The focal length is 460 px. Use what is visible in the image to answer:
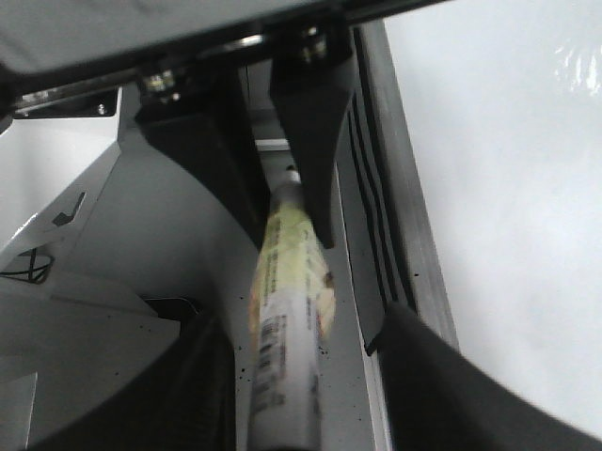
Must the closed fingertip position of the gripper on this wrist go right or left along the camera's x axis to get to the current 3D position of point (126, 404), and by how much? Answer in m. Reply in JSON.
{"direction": "left", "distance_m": 0.029}

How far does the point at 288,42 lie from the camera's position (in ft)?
0.36

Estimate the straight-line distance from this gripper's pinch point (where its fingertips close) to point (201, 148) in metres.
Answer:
0.06

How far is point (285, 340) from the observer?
107 mm

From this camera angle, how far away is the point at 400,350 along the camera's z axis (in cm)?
9.4

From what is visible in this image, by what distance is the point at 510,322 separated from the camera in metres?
0.24

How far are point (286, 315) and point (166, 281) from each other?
42.68 inches

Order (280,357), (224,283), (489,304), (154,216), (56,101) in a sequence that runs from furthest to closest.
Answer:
(154,216) → (224,283) → (489,304) → (56,101) → (280,357)

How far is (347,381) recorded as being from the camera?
104.2 cm

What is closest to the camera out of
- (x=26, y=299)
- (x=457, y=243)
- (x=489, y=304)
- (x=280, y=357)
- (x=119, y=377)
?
(x=280, y=357)

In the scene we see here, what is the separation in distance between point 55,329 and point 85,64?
525mm

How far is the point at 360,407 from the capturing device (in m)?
1.02

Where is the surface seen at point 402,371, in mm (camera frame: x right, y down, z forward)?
(20, 32, 94)

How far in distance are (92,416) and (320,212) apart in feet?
0.31

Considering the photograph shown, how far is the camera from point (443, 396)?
7.4 cm

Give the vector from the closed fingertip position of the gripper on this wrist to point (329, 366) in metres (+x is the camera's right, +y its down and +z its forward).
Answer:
(0.056, 0.313, 0.937)

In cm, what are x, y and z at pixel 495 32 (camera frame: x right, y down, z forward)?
(11.8, -11.4, 28.9)

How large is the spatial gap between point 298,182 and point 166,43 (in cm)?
6.9

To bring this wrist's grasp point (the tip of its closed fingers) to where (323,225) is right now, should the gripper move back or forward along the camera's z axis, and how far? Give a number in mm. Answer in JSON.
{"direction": "forward", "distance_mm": 38}

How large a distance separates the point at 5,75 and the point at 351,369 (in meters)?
1.02

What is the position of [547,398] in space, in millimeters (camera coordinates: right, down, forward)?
(117, 88, 223)

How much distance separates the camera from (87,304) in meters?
0.62

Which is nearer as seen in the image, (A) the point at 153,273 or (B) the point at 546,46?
(B) the point at 546,46

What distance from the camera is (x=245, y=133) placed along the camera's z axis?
0.16m

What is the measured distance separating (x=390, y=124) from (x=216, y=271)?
888 mm

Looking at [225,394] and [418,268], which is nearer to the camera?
[225,394]

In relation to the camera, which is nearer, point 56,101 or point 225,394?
point 225,394
